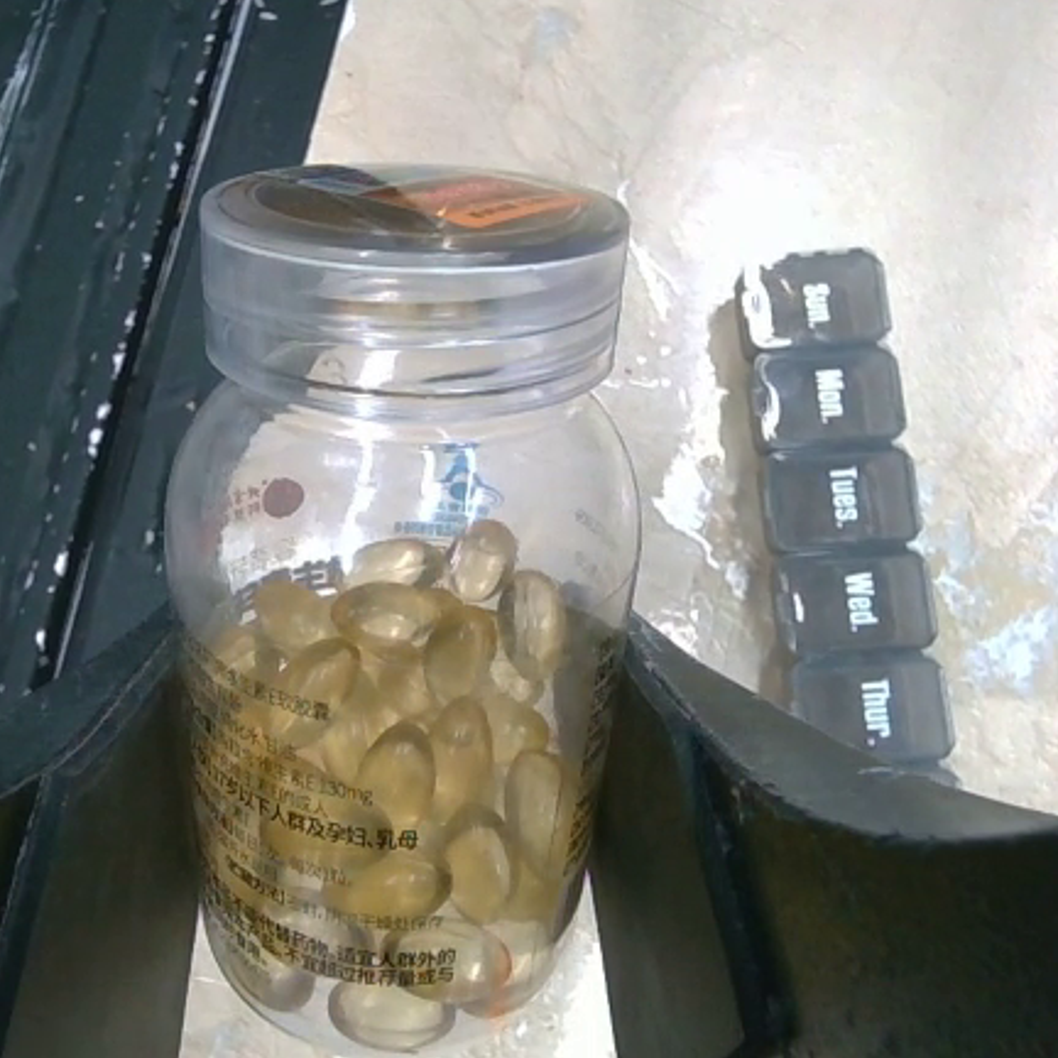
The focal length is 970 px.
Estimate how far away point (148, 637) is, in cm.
11.7
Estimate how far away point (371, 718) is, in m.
0.09
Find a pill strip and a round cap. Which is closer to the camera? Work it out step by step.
Pill strip: at (841, 503), depth ≈ 26.1 cm
Round cap: at (378, 287), depth ≈ 8.2 cm
Depths: 8.2 < 26.1
Closer: round cap
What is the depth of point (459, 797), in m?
0.10
